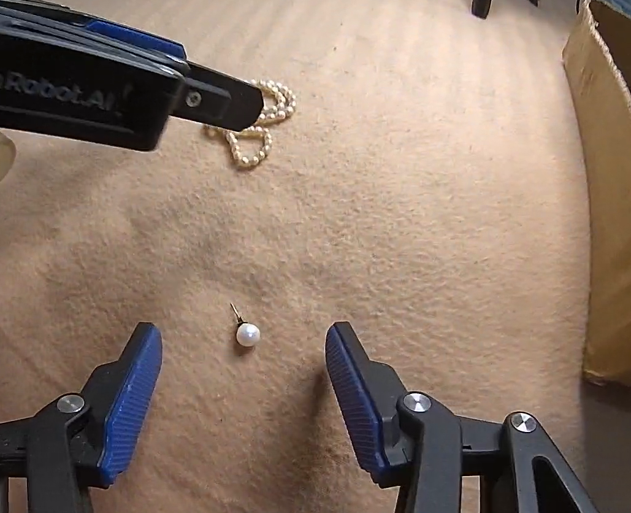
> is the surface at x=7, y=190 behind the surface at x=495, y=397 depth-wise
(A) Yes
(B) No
A
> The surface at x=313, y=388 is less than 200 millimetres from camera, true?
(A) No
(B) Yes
B
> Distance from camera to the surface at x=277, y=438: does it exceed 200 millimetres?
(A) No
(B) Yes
A
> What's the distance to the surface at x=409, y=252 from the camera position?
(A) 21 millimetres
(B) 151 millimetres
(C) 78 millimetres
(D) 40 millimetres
B
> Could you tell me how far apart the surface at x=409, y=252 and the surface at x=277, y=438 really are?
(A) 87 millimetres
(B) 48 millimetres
A
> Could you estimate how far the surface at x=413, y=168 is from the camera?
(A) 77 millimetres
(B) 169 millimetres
B
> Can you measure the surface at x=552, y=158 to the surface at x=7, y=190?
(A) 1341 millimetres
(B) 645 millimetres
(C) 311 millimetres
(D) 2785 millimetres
C
